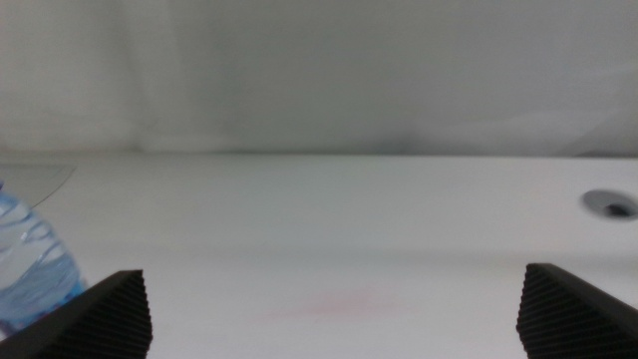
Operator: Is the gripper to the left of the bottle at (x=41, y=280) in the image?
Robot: No.
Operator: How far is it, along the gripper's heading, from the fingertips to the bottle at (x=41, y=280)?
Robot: 16 cm from the fingertips.
